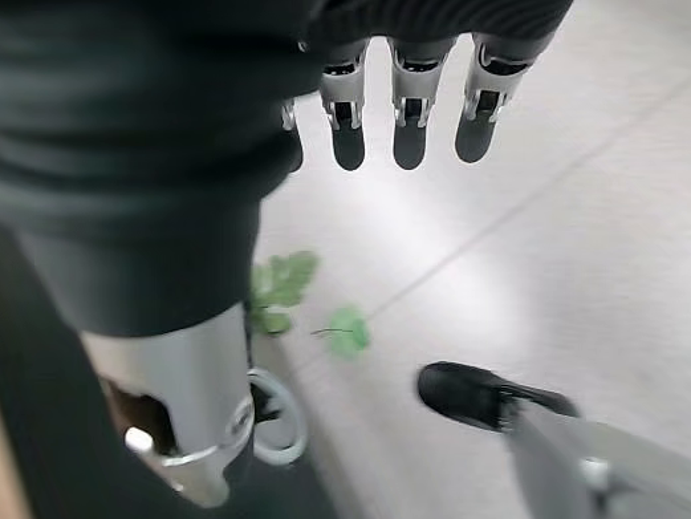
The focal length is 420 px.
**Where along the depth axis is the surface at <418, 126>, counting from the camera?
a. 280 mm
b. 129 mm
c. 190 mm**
c

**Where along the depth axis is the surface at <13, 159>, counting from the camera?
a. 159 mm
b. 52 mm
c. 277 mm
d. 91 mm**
b

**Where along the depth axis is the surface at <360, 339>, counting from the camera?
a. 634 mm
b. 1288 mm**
a

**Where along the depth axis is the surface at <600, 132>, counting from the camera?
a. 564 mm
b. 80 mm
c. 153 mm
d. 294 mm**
a

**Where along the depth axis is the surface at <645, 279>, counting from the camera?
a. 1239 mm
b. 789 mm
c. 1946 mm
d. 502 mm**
d

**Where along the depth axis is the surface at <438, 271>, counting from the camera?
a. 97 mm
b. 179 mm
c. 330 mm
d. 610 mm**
d

